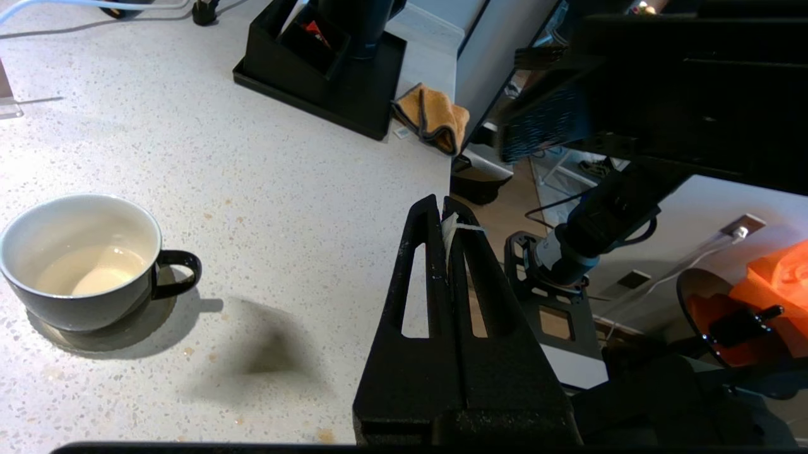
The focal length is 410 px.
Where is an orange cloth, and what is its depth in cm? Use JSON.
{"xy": [432, 116], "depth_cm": 69.2}
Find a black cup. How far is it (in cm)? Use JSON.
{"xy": [83, 258], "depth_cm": 31.1}
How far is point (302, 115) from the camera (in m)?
0.61
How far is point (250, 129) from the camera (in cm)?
54.5
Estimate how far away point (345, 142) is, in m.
0.62
